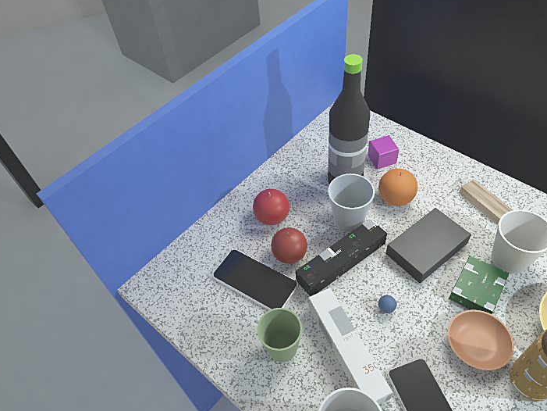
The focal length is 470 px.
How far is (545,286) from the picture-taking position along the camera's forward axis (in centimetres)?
82.9

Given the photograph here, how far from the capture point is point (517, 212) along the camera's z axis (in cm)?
82.4

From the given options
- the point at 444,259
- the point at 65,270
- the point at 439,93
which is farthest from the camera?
the point at 65,270

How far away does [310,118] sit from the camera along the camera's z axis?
1130 mm

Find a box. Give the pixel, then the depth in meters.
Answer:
[348,346], 0.751 meters

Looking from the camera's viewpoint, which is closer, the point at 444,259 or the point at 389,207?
the point at 444,259

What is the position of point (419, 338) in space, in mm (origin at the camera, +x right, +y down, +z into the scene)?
(247, 225, 788)

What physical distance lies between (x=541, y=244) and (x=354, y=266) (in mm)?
326

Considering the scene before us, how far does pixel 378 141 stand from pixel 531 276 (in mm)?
397

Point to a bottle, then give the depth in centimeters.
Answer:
[349,124], 85.0 centimeters

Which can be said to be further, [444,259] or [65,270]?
[65,270]

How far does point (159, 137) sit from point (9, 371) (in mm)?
1438

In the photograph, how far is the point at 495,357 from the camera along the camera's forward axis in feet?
2.47

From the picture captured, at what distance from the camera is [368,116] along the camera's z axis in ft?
2.82

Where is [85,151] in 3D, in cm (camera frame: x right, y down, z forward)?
(-97.7, -27.8, 244.3)

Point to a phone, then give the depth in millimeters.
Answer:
(255,280), 872 millimeters

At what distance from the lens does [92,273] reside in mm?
1974

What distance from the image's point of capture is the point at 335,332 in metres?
0.77

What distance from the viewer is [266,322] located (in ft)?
2.50

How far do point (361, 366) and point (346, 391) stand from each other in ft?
0.27
